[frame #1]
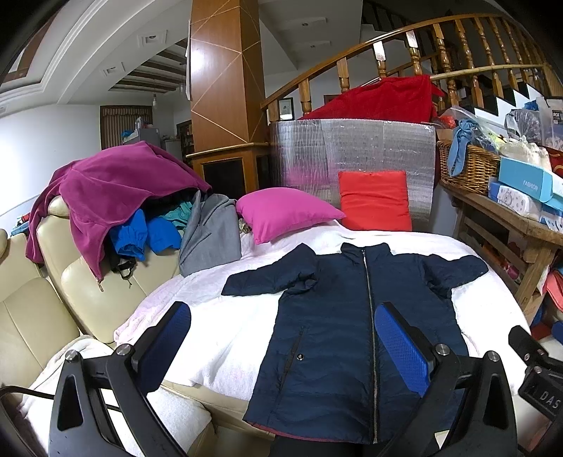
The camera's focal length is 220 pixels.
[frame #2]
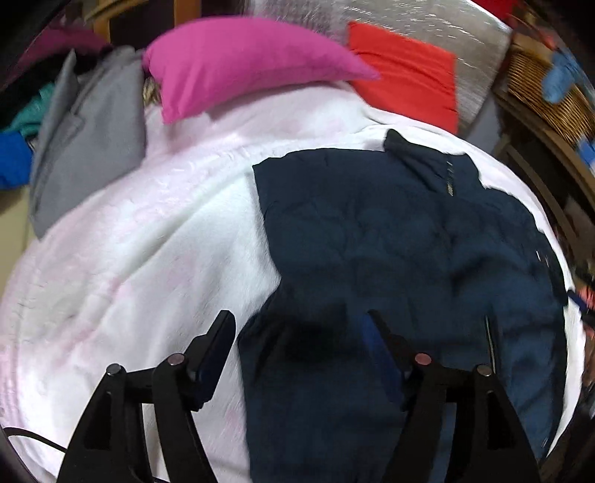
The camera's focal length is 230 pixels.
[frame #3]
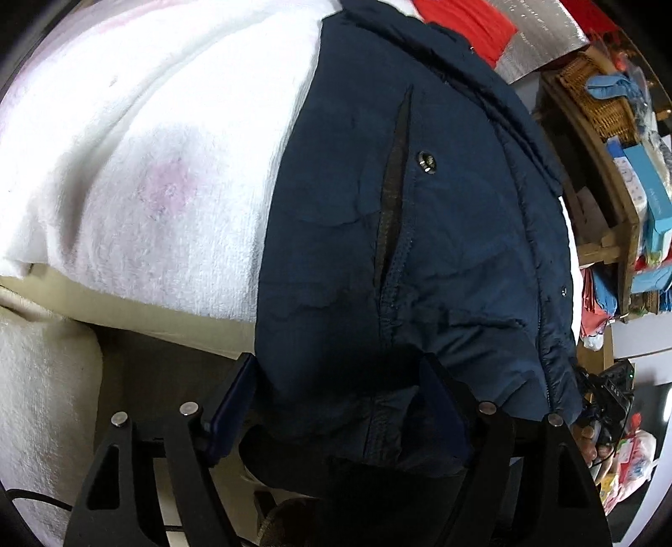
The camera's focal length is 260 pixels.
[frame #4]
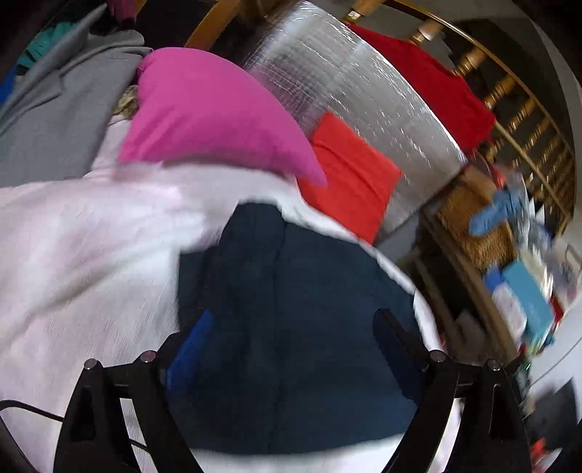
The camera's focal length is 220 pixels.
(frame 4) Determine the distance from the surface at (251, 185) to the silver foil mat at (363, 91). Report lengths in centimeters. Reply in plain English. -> Looks like 63.8 cm.
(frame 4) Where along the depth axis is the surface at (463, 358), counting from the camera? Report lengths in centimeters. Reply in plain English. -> It's about 64.1 cm away.
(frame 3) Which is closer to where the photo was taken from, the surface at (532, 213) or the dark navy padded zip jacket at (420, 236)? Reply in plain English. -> The dark navy padded zip jacket at (420, 236), by the look of it.
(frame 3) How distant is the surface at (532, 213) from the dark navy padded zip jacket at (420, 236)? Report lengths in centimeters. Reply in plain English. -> 20.5 cm or so.
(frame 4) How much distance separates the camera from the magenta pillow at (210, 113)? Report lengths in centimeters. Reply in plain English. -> The magenta pillow at (210, 113) sits about 24.1 cm away.
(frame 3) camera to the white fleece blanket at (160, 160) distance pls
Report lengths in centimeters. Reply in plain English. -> Close to 8.6 cm.
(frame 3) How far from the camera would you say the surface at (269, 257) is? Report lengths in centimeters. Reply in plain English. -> Approximately 10.3 cm.
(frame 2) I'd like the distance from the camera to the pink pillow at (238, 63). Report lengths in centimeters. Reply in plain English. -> It's about 21.7 cm away.
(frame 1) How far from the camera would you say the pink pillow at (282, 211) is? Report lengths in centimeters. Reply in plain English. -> Estimated at 82.8 cm.
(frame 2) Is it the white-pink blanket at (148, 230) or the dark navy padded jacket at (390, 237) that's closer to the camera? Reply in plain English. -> Going with the dark navy padded jacket.
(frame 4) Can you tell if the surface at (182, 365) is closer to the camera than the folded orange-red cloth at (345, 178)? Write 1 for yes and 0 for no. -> 1
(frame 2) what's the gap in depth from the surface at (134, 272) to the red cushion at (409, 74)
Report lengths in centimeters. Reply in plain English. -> 29.2 cm behind.
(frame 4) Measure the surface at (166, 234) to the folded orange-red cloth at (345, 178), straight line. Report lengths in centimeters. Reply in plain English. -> Around 63.0 cm.
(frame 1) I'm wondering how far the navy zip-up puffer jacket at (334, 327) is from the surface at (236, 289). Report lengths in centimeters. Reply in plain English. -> Roughly 30.7 cm.
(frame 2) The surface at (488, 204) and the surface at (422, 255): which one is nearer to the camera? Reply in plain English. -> The surface at (422, 255) is the nearer one.
